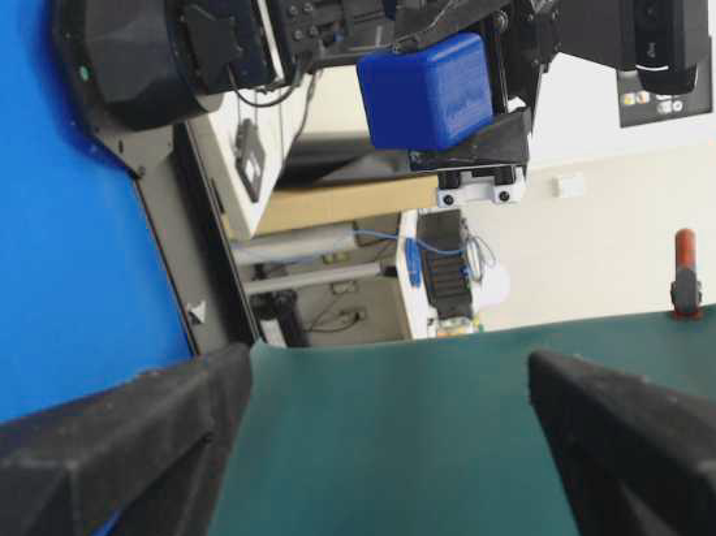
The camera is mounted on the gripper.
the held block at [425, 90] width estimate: 2.1 inches
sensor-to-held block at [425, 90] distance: 12.7 inches
